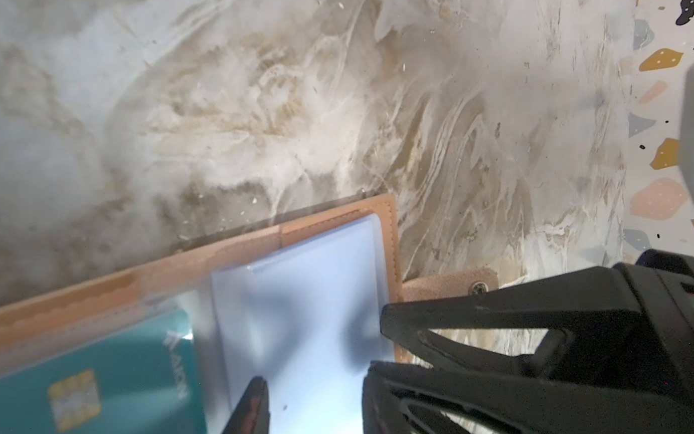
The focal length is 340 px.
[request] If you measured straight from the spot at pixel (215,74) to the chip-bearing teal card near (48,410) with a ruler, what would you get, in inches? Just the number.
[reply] 3.3
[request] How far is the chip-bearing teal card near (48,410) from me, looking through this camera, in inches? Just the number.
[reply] 2.7
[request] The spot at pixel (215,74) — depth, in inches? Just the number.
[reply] 3.6
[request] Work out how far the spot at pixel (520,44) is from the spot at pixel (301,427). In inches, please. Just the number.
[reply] 9.6
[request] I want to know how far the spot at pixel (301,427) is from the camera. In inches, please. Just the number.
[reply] 4.6
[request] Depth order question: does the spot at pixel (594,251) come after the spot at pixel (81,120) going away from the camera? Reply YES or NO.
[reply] YES
